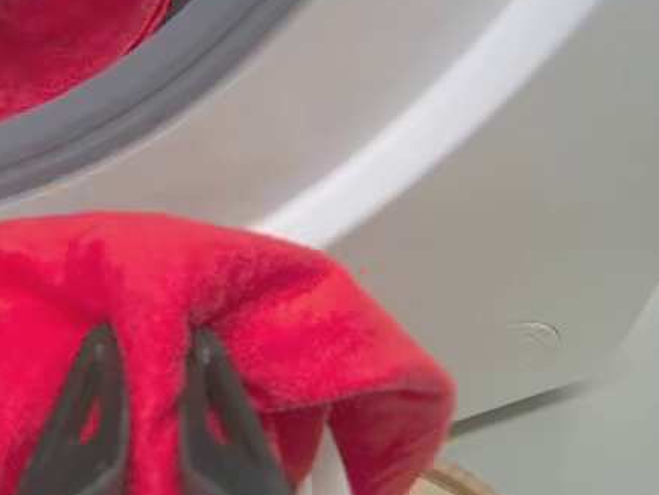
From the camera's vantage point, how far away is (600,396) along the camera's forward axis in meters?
0.570

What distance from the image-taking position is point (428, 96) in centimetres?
26.2

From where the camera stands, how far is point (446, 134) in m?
0.273

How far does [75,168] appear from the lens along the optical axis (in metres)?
0.235

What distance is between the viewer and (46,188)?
0.771 ft

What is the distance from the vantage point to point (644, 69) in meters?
0.292
